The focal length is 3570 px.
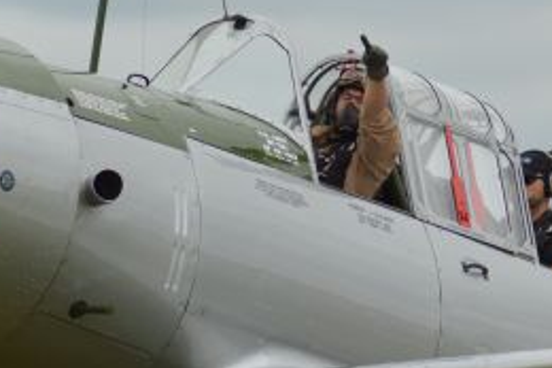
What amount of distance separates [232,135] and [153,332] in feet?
3.96

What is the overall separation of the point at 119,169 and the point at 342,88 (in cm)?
242

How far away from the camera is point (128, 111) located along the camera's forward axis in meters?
14.6

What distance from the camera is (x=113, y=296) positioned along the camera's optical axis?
14149 mm

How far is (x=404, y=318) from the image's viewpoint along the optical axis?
15.6 m

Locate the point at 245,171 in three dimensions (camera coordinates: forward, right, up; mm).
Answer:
(15026, -130, 54)

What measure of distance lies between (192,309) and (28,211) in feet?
3.88

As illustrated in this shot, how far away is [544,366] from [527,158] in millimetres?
4230

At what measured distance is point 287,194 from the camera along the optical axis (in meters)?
15.2

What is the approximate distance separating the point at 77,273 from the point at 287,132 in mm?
2089

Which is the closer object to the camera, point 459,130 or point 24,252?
point 24,252

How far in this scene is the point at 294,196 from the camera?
50.0 feet

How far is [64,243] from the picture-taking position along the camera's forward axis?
45.4ft

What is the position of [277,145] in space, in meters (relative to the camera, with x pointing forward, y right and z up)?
(15.54, 0.00, 0.17)

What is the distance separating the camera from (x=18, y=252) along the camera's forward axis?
13.6 m

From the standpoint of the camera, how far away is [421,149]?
16.3 meters

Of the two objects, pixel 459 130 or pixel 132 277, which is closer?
pixel 132 277

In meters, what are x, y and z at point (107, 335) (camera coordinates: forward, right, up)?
(14.26, -0.67, -0.60)

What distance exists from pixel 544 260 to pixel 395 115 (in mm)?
1872

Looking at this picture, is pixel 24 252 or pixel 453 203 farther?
pixel 453 203

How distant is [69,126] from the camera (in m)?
14.0
